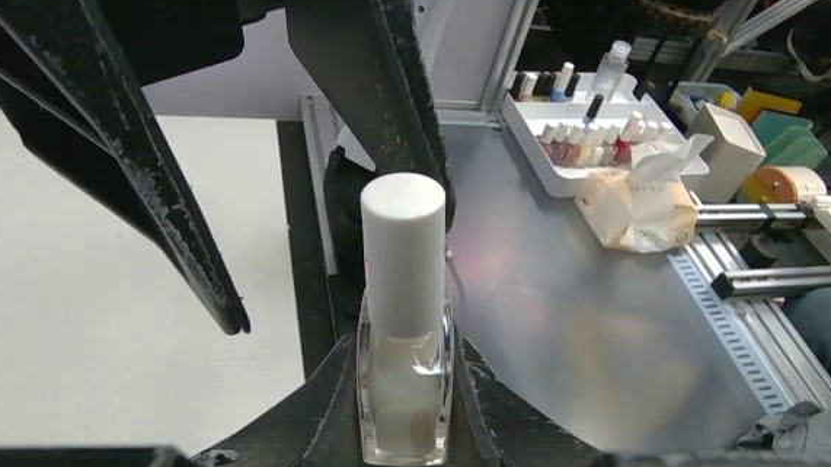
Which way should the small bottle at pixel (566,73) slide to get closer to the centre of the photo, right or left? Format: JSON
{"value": "left"}
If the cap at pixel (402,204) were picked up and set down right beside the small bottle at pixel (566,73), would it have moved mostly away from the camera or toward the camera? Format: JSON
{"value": "away from the camera"}
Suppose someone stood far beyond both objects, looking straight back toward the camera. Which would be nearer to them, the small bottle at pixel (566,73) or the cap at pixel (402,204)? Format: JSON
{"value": "the small bottle"}
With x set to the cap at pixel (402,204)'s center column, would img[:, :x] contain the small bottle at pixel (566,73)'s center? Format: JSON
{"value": "no"}
